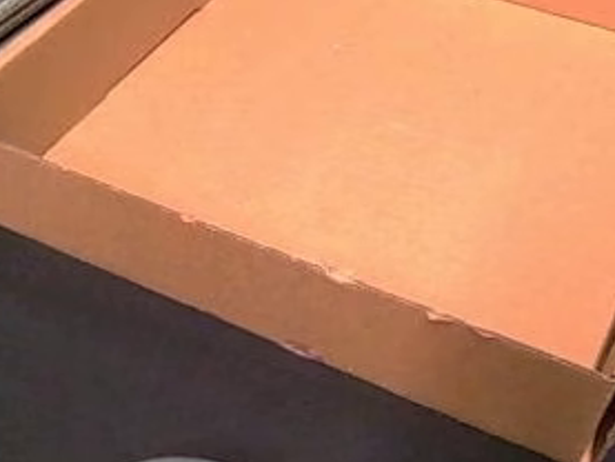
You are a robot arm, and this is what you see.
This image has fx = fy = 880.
I need to know which of the spot at (529, 61) and the spot at (27, 458) is farther from the camera. the spot at (529, 61)
Estimate depth: the spot at (285, 305). 0.224 metres
What's the z-distance of the spot at (98, 380) from the camera? 0.231 metres
What is the Euclidean distance between the spot at (529, 61) and the spot at (227, 347)? 0.168 metres
what is distance of the spot at (167, 238) to the camera 0.229 metres
Say the depth of the spot at (227, 347). 0.239 metres
Can you measure the spot at (285, 305) to the spot at (98, 380)? 0.054 metres
